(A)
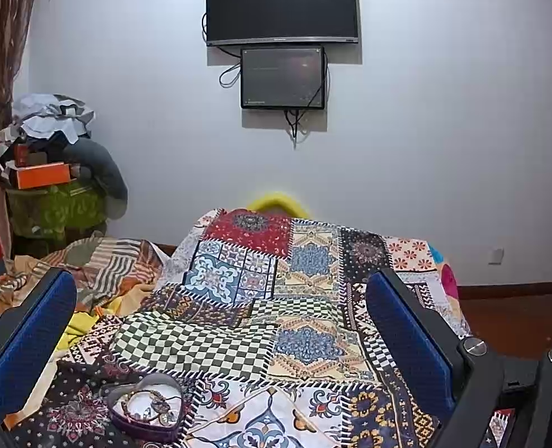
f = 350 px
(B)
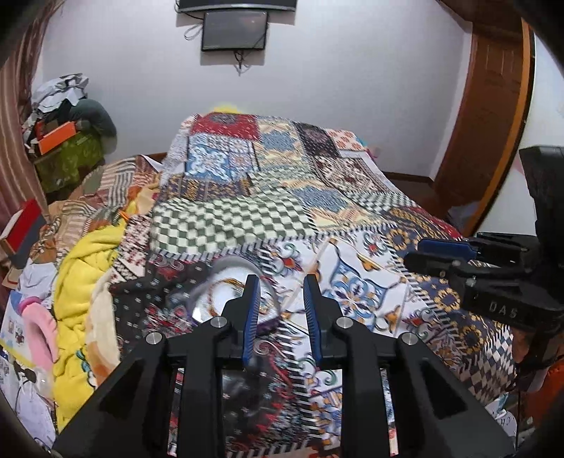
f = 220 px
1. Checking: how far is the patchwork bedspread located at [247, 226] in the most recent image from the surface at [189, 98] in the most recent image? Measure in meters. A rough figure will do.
1.3m.
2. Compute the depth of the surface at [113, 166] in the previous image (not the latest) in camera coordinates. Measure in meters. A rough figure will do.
1.7m.
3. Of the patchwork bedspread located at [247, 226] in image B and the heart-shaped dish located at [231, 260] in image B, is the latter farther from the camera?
No.
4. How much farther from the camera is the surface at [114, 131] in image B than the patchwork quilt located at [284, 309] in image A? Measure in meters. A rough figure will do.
0.4m.
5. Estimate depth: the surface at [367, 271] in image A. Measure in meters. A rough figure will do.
0.9m.
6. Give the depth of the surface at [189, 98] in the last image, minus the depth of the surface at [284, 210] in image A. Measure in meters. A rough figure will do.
-0.6m.
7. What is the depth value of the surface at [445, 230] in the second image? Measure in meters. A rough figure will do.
0.3m.
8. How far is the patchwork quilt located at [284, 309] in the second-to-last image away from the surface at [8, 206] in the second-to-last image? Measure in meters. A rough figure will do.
1.7m.
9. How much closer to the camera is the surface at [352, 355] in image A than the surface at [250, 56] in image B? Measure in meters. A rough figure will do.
0.5m.
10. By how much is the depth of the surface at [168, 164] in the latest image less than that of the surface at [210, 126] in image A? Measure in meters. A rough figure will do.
1.1m.
